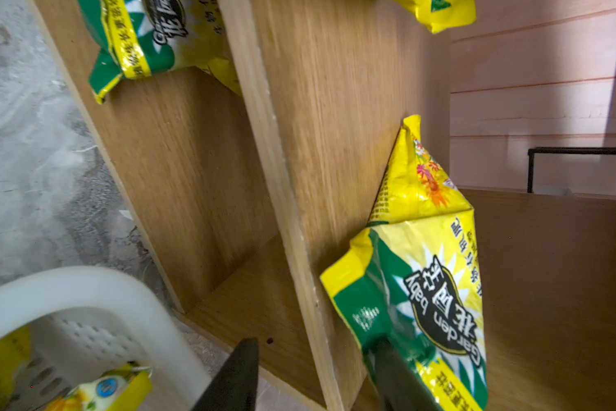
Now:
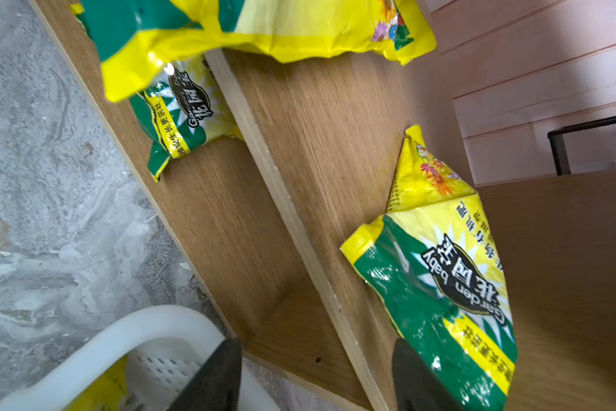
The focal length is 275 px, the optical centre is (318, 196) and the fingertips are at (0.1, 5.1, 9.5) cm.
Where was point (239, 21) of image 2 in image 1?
out of view
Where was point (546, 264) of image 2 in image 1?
[512, 279]
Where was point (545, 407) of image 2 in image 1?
out of view
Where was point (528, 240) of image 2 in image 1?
[496, 251]
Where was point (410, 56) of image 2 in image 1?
[443, 25]
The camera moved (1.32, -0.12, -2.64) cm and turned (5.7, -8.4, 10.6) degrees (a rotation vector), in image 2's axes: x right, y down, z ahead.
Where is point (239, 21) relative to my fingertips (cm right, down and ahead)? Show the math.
Same point in image 1: out of view, so can't triangulate
Estimated depth ≈ 8.0 cm
Right of the camera ≈ -2.3 cm
Down from the camera ≈ -4.7 cm
Offset = (right, down, depth) - fingertips = (-2.3, -4.7, 8.0) - (0.1, 5.1, 9.5) = (-2.4, -9.8, -1.5) cm
If I closed now, would that point be between the fingertips? no
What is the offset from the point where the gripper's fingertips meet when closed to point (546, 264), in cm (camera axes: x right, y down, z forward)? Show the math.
Same point in image 1: (512, 279)
Lens distortion: small
Corrected for the turn = (512, 279) rotated by (-5.7, 8.4, -10.6) degrees = (605, 275)
Shift in x = 605 - 546 = 59 px
Pixels from centre = 605 - 318 = 287 px
Depth = (focal length * move right - pixels from centre * move ahead) / shift = (275 * 1.32 - 287 * (-2.64)) / 59 = (363 - (-757.68)) / 59 = 1120.68 / 59 = 19.0 cm
Right of the camera ≈ 15.8 cm
Down from the camera ≈ 4.4 cm
Offset = (right, down, depth) - fingertips = (15.8, 4.4, 19.0) - (0.1, 5.1, 9.5) = (15.7, -0.7, 9.5) cm
If I closed now, would that point be between the fingertips? no
